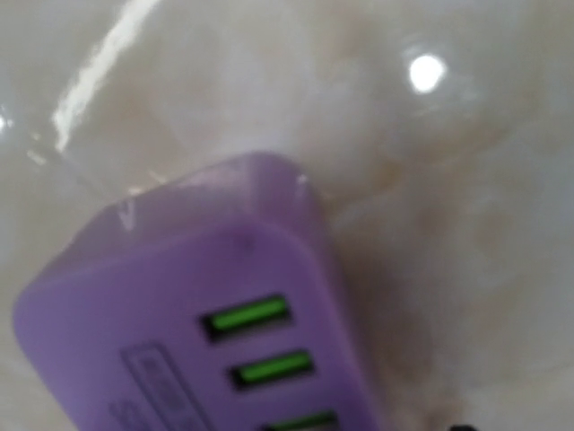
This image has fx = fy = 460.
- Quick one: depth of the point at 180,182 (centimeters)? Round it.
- 8cm
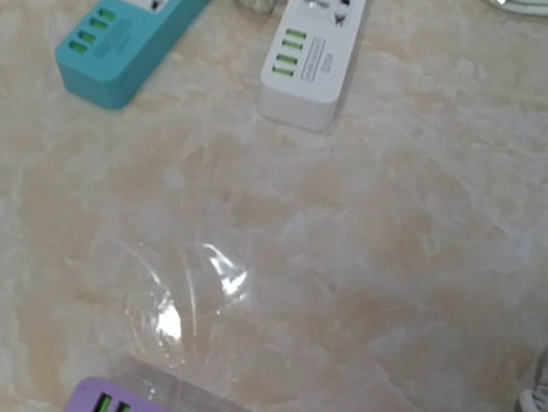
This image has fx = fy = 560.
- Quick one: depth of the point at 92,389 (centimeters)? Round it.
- 24cm
